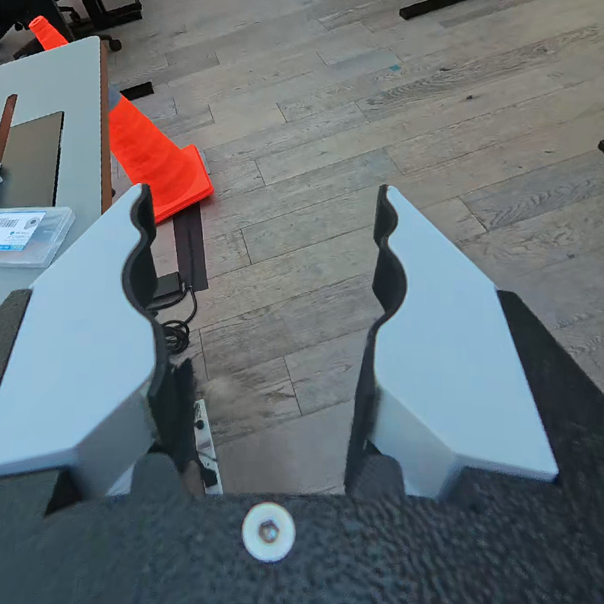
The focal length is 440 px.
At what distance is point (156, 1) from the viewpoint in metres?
2.637

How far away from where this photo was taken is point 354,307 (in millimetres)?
1274

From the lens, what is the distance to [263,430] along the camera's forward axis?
1.137 meters

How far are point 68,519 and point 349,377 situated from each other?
1.144 meters

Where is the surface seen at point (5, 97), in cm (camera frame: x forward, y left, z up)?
(69.5, 54.6, 37.7)

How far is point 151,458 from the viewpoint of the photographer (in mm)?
63

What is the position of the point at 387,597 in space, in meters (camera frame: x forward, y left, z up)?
(0.052, -0.008, -0.029)

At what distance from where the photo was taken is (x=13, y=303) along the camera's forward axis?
3.23 inches

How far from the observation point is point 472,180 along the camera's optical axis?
4.789 ft

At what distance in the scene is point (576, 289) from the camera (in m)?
1.226

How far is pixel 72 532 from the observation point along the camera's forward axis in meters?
0.052

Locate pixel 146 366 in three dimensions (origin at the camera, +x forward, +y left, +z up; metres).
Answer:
(0.074, 0.027, -0.010)

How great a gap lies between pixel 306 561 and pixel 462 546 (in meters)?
0.018

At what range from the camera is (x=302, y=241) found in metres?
1.416
